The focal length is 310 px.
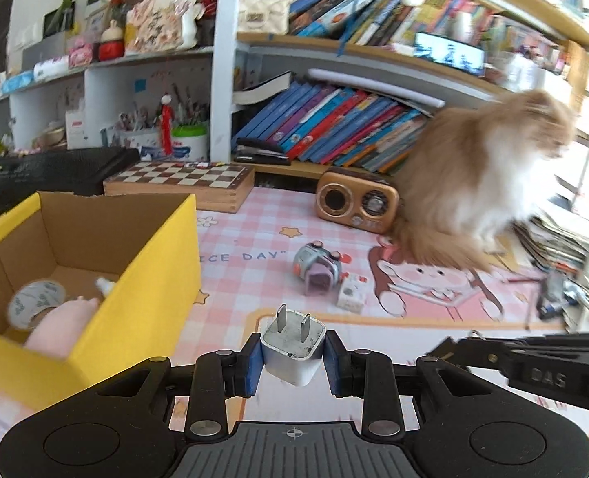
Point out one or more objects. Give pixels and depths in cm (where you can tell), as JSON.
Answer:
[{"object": "yellow box", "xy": [91, 278]}, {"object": "little white box", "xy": [353, 294], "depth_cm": 34.7}, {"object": "small toy car", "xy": [318, 265], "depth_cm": 35.8}, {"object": "white charger plug", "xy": [293, 351], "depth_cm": 12.9}]

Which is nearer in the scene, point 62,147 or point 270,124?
point 270,124

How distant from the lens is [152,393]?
0.069m

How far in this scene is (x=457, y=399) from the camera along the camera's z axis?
0.061m

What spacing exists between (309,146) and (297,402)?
0.584 meters

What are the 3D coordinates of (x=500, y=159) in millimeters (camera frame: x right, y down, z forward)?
(315, -130, 381)

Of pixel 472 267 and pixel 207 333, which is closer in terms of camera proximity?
pixel 207 333

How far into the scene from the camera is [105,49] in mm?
548

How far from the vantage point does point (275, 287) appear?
36.9 cm

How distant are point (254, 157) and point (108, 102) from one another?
517 mm

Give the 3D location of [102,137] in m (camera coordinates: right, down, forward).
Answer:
(-0.561, -0.312, 0.730)

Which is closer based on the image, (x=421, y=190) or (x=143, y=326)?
(x=143, y=326)

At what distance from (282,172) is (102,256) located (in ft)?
1.389

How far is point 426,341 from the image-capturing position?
309mm

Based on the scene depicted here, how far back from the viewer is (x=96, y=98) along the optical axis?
0.663 meters

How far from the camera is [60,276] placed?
0.331 metres

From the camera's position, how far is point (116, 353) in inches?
6.23

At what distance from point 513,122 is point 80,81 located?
1272 mm
